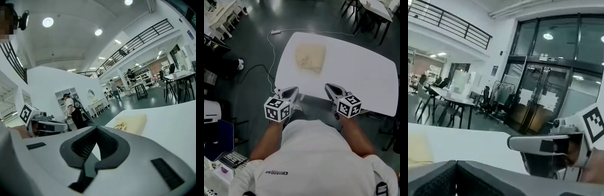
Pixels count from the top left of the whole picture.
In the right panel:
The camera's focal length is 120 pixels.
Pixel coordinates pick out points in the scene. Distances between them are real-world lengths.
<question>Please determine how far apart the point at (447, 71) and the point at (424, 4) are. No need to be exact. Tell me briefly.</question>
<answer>Best guess: 4.4 m.</answer>
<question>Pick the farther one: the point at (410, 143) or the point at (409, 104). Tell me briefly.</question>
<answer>Farther: the point at (409, 104)</answer>
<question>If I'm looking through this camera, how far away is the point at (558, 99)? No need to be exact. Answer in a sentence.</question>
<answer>I'd say 3.8 m.</answer>
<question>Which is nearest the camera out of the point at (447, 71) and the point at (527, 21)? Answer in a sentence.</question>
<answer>The point at (527, 21) is closest.</answer>
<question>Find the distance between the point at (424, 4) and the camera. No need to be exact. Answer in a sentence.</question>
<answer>That's 3.2 m.</answer>
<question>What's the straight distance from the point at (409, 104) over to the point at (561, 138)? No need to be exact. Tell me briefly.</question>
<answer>Straight line: 3.5 m.</answer>
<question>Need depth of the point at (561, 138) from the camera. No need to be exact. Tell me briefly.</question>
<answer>0.2 m, roughly.</answer>
